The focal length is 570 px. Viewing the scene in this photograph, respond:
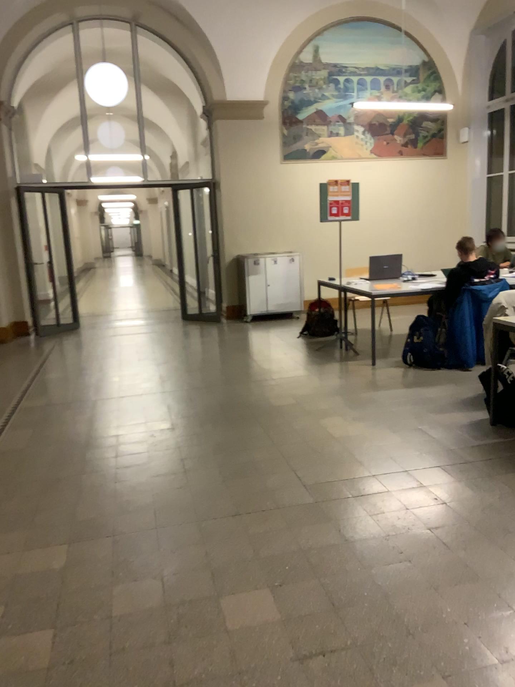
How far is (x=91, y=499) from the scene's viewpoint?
10.00ft

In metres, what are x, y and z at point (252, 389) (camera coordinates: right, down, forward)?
(-0.04, 0.45, 4.86)

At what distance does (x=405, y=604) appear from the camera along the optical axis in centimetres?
208

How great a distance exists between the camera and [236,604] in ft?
7.01

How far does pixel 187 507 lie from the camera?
2.90 metres

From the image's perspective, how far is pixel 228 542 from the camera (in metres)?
2.56

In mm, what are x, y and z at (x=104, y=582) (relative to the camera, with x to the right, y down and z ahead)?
(-611, 992, 2316)

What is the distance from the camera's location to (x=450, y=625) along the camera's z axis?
77.4 inches

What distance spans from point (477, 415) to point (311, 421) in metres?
1.16

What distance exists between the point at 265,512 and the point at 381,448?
1.04 meters

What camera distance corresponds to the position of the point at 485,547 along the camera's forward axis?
2400mm

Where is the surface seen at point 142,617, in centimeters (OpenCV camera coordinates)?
(-42, 102, 209)

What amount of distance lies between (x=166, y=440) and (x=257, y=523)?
1.30 metres

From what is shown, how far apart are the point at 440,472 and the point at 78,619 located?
1.98 metres

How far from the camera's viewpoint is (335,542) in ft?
8.25

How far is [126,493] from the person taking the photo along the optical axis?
3.09 m

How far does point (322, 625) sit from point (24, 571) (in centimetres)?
128
